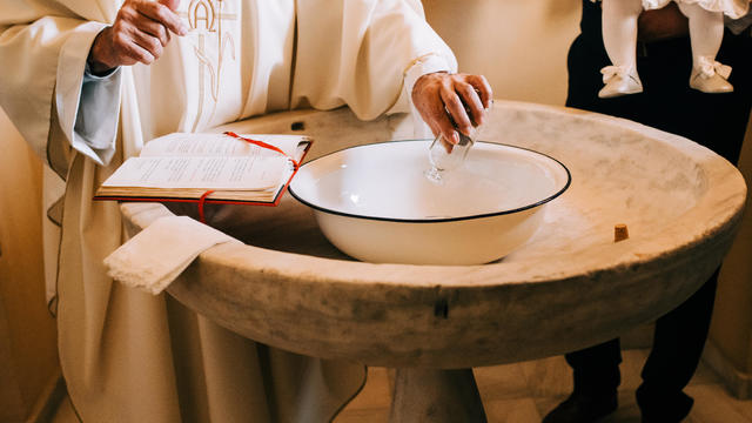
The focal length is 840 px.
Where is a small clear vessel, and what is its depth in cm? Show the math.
Position in the image: (447, 156)
Opposite edges: (427, 176), (474, 132)
Apparent size = √((474 - 427)² + (176 - 132)²) = 64 px
True size ≈ 10.5 cm
Depth = focal length · true size / apparent size = 840 · 10.5 / 64 = 137.8 cm
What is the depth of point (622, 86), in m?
1.557
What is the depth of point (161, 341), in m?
1.437
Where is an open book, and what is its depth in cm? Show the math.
Position in the image: (209, 168)
Opposite edges: (106, 180), (301, 159)
Apparent size = √((301 - 106)² + (180 - 159)²) = 196 px
True size ≈ 28.4 cm
Depth = focal length · true size / apparent size = 840 · 28.4 / 196 = 121.7 cm
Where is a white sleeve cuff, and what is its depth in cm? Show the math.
Position in the image: (87, 98)
Opposite edges: (79, 27), (99, 163)
Apparent size = √((99 - 79)² + (163 - 27)²) = 137 px
True size ≈ 21.7 cm
Depth = focal length · true size / apparent size = 840 · 21.7 / 137 = 133.1 cm
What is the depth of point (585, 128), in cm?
145.6
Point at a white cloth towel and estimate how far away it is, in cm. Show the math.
Position in the image: (161, 253)
Opposite edges: (109, 275), (215, 229)
Apparent size = √((215 - 109)² + (275 - 229)²) = 116 px
True size ≈ 13.4 cm
Depth = focal length · true size / apparent size = 840 · 13.4 / 116 = 97.0 cm
